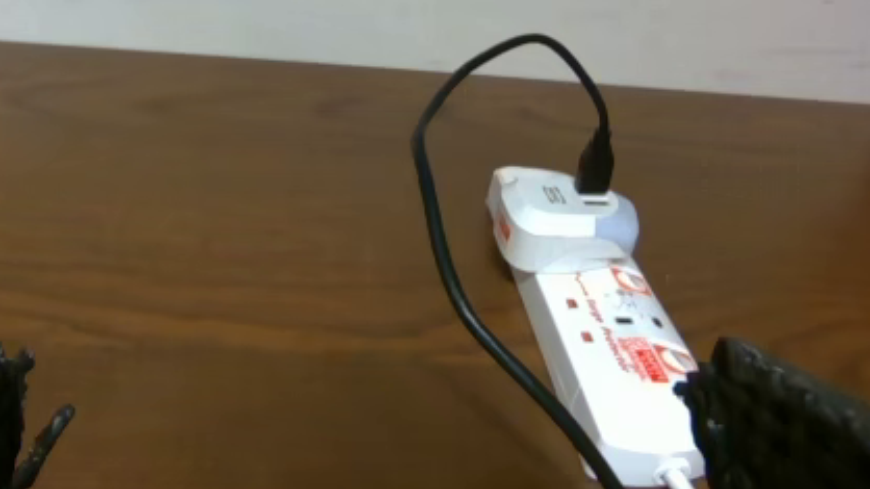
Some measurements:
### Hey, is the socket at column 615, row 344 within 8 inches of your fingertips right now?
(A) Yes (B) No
B

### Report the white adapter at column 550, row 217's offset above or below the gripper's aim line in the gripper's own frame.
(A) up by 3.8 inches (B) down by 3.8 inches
B

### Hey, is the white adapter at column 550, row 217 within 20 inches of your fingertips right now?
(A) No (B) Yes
B

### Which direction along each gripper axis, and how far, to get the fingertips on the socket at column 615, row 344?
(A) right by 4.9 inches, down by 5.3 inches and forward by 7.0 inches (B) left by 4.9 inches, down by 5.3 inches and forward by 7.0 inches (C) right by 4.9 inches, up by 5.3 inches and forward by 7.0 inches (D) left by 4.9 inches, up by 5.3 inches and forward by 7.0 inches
A

